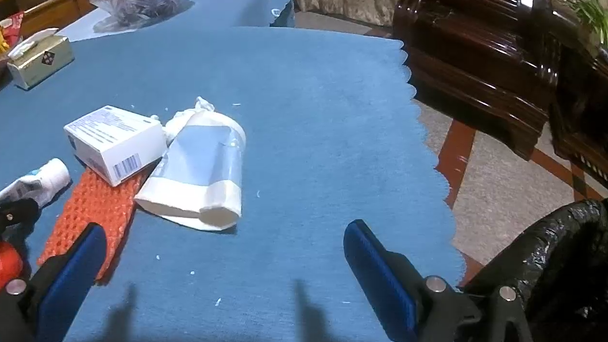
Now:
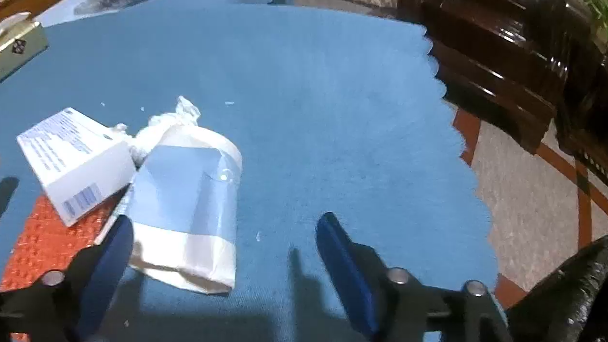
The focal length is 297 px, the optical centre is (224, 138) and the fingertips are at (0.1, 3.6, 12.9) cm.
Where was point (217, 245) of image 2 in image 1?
[229, 186]
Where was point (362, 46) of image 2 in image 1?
[345, 60]
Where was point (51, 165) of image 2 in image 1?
[104, 140]
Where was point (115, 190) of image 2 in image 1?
[150, 161]
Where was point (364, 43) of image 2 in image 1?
[347, 57]
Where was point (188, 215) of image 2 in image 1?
[207, 173]
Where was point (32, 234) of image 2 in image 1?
[80, 198]
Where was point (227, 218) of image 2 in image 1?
[235, 170]
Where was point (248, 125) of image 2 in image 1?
[250, 119]
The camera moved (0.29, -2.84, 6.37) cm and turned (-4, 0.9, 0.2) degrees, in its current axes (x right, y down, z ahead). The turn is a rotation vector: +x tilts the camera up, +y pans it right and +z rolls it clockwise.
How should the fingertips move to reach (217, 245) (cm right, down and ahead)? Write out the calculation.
Same point in image 1: (229, 186)
Lens distortion: small
Without the rotation = (229, 186) rotated by (4, -0.9, -0.2) degrees = (224, 165)
Parallax in y = 165 - 245 = -80 px
Pixels from centre = 165 - 138 = 27 px
Depth = (focal length * move down - pixels from centre * move ahead) / parallax = (297 * (-2.84) - 27 * 6.37) / (-80) = (-843.48 - 171.99) / (-80) = -1015.47 / (-80) = 12.7 cm
Right of the camera ~ -0.3 cm
Down from the camera ~ 4.8 cm
Offset = (right, down, depth) - fingertips = (-0.3, 4.8, 12.7) - (0.1, 3.6, 12.9) = (-0.4, 1.2, -0.2) cm
If I closed now, would that point be between the fingertips? maybe
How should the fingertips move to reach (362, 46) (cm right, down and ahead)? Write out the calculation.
Same point in image 1: (345, 60)
Lens distortion: too large to triangulate
Depth ~ 28.1 cm
Right of the camera ~ 14.7 cm
Down from the camera ~ -9.8 cm
Offset = (right, down, depth) - fingertips = (14.7, -9.8, 28.1) - (0.1, 3.6, 12.9) = (14.6, -13.4, 15.2) cm
If I closed now, would that point be between the fingertips? no
